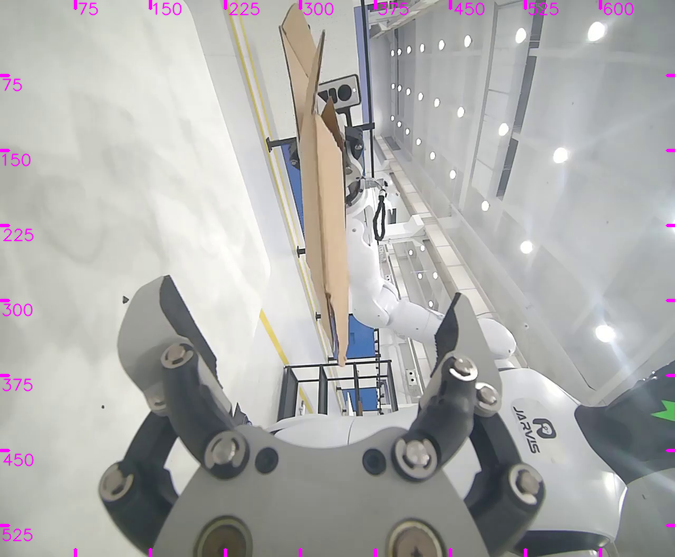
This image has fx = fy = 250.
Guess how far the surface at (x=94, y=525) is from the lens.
0.18 metres.
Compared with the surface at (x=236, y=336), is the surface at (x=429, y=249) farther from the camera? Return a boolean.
True
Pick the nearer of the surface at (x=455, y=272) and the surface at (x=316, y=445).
The surface at (x=316, y=445).
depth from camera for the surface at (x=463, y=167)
5.41 metres.
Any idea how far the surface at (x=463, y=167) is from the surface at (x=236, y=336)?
6.47 metres.
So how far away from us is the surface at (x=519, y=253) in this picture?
4.53 metres.
